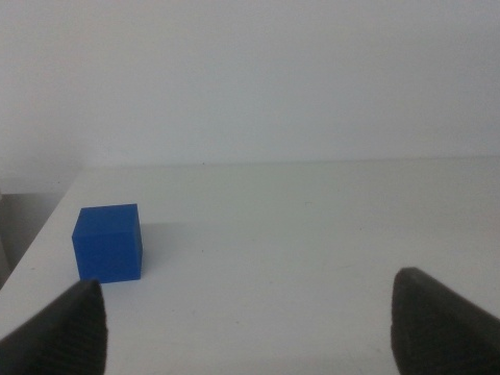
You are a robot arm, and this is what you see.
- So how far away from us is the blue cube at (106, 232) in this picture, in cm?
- 39.7 cm
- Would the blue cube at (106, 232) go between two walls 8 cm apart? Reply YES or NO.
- YES
